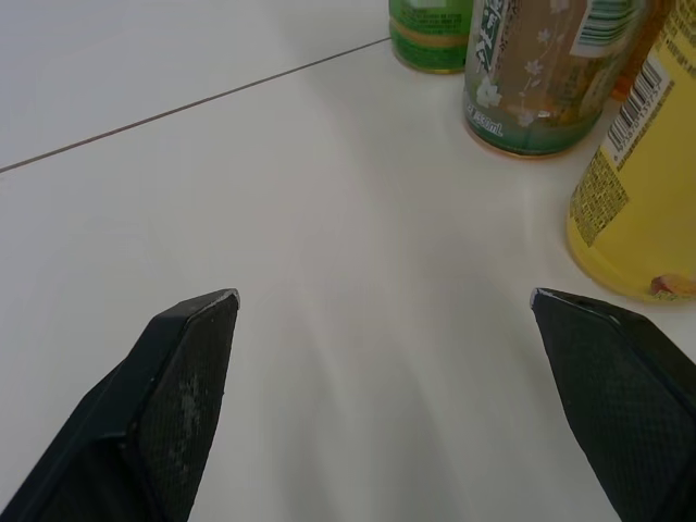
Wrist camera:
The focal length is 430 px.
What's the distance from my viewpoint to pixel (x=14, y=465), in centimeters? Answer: 15.2 centimeters
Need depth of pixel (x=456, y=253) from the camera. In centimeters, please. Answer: 17.8 centimeters
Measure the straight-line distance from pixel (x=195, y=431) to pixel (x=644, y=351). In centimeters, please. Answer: 7.4 centimeters
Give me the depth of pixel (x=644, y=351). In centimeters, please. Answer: 6.7 centimeters
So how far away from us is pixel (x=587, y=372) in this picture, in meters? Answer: 0.079 meters
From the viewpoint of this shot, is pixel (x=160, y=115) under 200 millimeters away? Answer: nope
